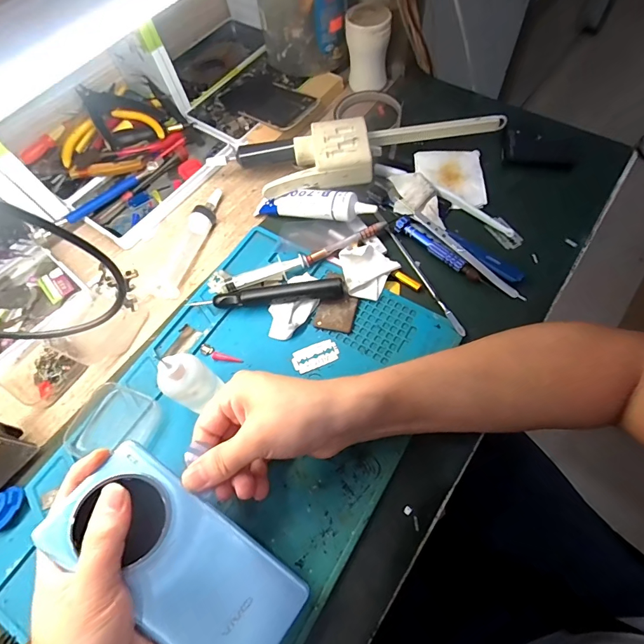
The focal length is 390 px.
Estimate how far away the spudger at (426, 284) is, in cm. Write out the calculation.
Edges: (390, 231), (464, 336)
Actual size ≈ 12.8 cm
Size in pixels = √((464 - 390)² + (336 - 231)²) = 128 px
Depth = focal length × actual size / size in pixels = 390 × 12.8 / 128 = 39.0 cm
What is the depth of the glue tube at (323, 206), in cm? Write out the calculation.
Edges: (259, 203), (376, 209)
Actual size ≈ 12.5 cm
Size in pixels = √((376 - 259)² + (209 - 203)²) = 117 px
Depth = focal length × actual size / size in pixels = 390 × 12.5 / 117 = 41.7 cm
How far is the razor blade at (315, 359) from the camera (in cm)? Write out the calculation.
Edges: (292, 366), (337, 347)
Actual size ≈ 4.5 cm
Size in pixels = √((337 - 292)² + (366 - 347)²) = 49 px
Depth = focal length × actual size / size in pixels = 390 × 4.5 / 49 = 35.8 cm
